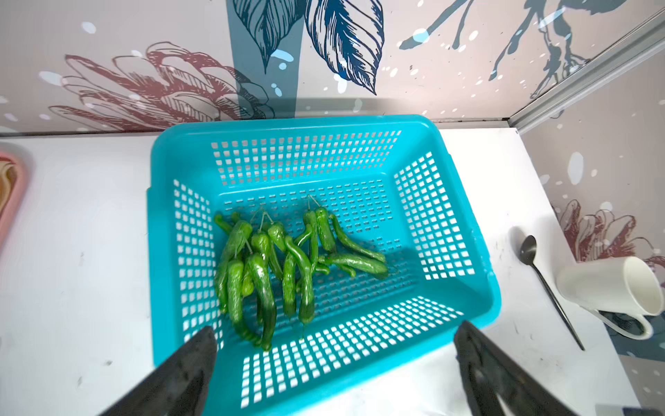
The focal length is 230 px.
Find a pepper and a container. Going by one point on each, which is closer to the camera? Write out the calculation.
Pepper: pixel (255, 262), depth ≈ 26.4 cm
Container: pixel (375, 166), depth ≈ 38.8 cm
Compare the depths: 26.4 < 38.8
Answer: pepper
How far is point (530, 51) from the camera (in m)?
0.409
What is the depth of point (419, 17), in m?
0.302
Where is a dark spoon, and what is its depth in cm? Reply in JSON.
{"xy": [527, 250], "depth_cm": 43.1}
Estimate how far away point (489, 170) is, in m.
0.489
